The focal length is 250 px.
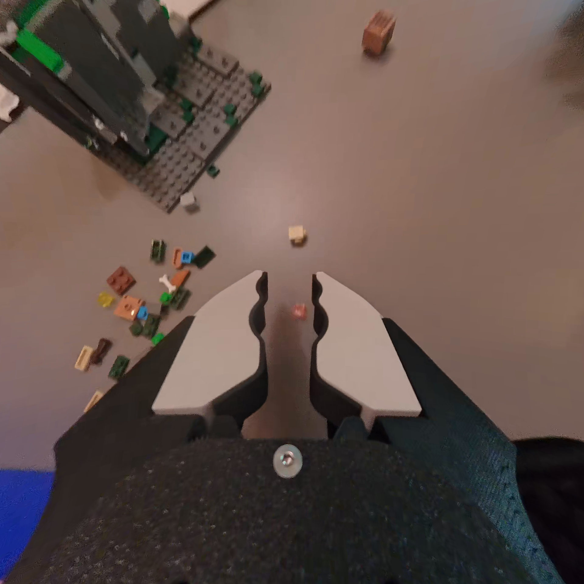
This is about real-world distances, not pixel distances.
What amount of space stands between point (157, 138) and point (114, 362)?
173 millimetres

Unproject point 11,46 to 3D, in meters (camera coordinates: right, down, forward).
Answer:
(-0.150, -0.132, 0.131)

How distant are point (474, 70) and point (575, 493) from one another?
265 mm

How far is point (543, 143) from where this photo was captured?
0.539 feet

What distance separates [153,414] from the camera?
0.060 meters

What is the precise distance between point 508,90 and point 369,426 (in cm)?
24.6

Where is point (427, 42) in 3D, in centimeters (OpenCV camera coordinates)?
(10.2, -18.7, 18.4)

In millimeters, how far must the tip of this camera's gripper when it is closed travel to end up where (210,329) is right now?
67

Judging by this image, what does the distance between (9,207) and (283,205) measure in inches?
9.21

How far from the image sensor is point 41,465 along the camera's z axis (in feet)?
0.564

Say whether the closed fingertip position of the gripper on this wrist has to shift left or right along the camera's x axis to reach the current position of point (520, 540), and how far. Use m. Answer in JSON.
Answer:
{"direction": "right", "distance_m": 0.041}

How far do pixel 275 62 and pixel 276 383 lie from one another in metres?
0.247

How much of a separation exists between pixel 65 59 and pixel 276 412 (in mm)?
260

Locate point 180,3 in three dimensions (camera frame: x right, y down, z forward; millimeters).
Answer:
(-95, -247, 210)

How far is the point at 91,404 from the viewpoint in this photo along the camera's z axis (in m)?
0.171

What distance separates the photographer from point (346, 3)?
0.644 ft

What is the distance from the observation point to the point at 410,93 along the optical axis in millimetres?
180

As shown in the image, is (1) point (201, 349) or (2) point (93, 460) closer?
(2) point (93, 460)

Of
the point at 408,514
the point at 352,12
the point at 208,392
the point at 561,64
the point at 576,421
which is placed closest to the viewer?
the point at 408,514

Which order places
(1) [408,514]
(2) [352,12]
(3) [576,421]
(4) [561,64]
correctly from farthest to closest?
(2) [352,12] > (4) [561,64] > (3) [576,421] > (1) [408,514]

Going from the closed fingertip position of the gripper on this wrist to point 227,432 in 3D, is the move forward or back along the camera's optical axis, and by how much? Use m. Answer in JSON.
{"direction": "back", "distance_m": 0.087}

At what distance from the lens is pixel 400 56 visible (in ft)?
0.607

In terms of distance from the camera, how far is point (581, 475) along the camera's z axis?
0.123 m

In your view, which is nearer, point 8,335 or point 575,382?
point 575,382

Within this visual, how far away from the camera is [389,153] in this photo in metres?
0.176

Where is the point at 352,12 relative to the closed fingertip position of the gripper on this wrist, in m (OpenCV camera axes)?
(0.049, -0.213, 0.051)

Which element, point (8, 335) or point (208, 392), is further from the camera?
point (8, 335)
